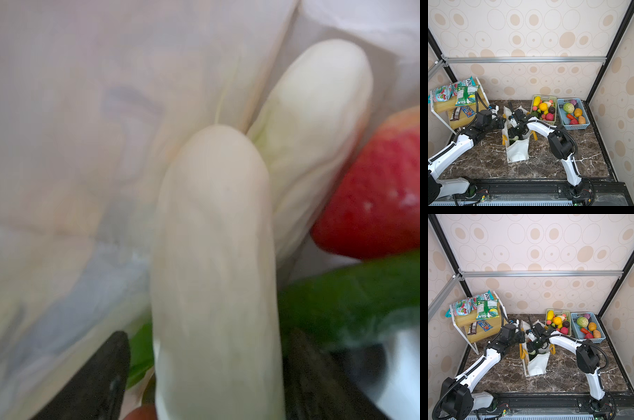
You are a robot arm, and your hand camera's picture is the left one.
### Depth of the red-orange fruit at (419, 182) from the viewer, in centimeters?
8 cm

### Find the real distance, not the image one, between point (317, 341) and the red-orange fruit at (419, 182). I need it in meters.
0.06 m

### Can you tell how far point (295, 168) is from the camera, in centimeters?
10 cm

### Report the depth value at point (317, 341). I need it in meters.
0.09 m

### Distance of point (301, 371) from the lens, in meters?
0.08 m

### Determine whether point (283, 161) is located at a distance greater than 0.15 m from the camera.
no

